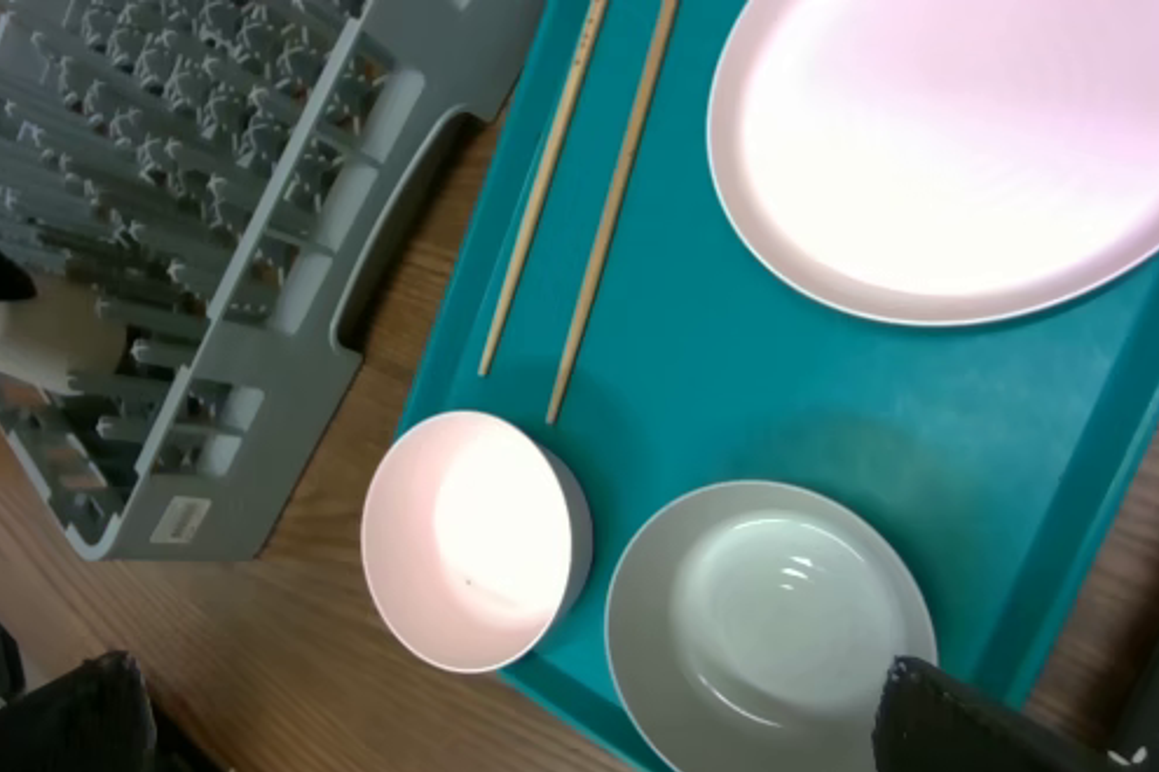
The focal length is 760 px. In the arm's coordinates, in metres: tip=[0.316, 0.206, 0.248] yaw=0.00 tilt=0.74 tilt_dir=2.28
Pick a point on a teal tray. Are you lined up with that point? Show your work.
Teal tray: at (970, 431)
Spot straight below the gripper: (824, 560)
Error right in the image ≈ 0.054 m
Error up in the image ≈ 0.051 m
Image right, in the arm's axes = (cos(yaw), sin(yaw)) = (cos(0.00), sin(0.00)) = (1.000, 0.000)
Image up, in the arm's axes = (-sin(yaw), cos(yaw)) = (0.000, 1.000)
Move = error right * image right + error up * image up = 0.054 * (1.000, 0.000) + 0.051 * (0.000, 1.000) = (0.054, 0.051) m
Goal = tip + move = (0.316, 0.206) + (0.054, 0.051) = (0.370, 0.257) m
Length of the move = sqrt(0.054^2 + 0.051^2) = 0.074 m
Lined up (within 0.02 m)? 0.074 >= 0.02, so no
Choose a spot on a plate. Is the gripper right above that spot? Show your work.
Plate: at (970, 150)
Spot straight below the gripper: (824, 560)
Error right in the image ≈ 0.060 m
Error up in the image ≈ 0.162 m
Image right, in the arm's axes = (cos(yaw), sin(yaw)) = (cos(0.00), sin(0.00)) = (1.000, 0.000)
Image up, in the arm's axes = (-sin(yaw), cos(yaw)) = (0.000, 1.000)
Move = error right * image right + error up * image up = 0.060 * (1.000, 0.000) + 0.162 * (0.000, 1.000) = (0.060, 0.162) m
Goal = tip + move = (0.316, 0.206) + (0.060, 0.162) = (0.376, 0.368) m
Length of the move = sqrt(0.060^2 + 0.162^2) = 0.173 m
Lined up (within 0.02 m)? 0.173 >= 0.02, so no
